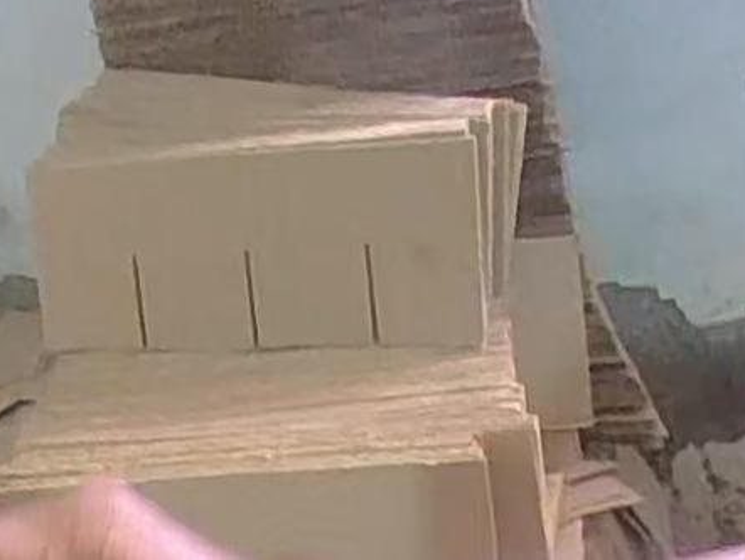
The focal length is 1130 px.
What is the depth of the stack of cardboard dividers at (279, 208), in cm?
78.6
